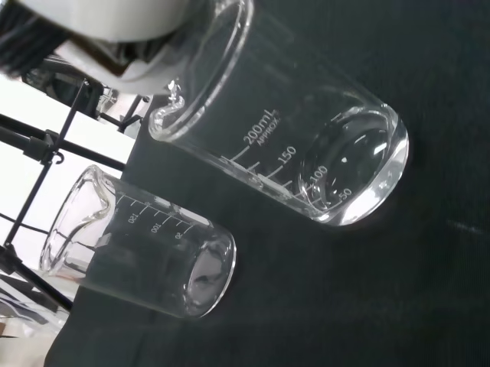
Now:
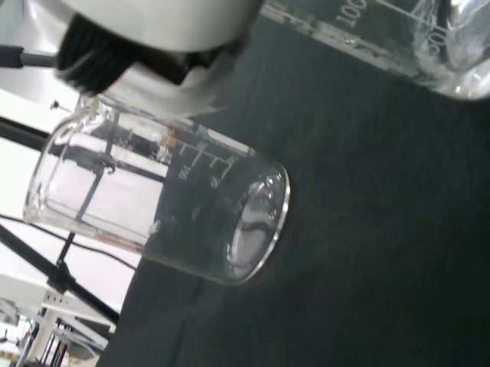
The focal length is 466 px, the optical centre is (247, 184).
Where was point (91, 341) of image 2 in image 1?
[14, 300]
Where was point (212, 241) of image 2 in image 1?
[174, 285]
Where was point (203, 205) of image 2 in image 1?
[170, 259]
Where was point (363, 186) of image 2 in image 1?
[289, 274]
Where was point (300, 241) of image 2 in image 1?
[243, 300]
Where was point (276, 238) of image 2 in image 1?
[224, 289]
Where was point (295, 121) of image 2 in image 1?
[244, 190]
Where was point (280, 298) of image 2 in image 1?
[226, 341]
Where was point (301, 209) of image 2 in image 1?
[245, 273]
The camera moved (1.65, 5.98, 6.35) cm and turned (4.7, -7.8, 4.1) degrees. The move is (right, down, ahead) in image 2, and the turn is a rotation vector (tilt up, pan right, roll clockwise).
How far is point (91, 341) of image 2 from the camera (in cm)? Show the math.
In image 1: (14, 300)
Lens distortion: small
Without the rotation = (14, 300) rotated by (-4.7, 7.8, -4.1) degrees = (94, 348)
Parallax in y = 348 − 341 = 7 px, too small to triangulate
Depth by eye ≈ 259.2 cm
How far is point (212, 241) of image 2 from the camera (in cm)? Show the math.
In image 1: (174, 285)
Lens distortion: small
Without the rotation = (174, 285) rotated by (-4.7, 7.8, -4.1) degrees = (246, 327)
Parallax in y = 327 − 241 = 86 px
Pixels from centre = 327 − 184 = 143 px
Depth = (focal length × move down − pixels from centre × move ahead) / parallax = (466 × 5.98 − 143 × 6.35) / 86 = (2786.68 − 908.05) / 86 = 1878.63 / 86 = 21.8 cm
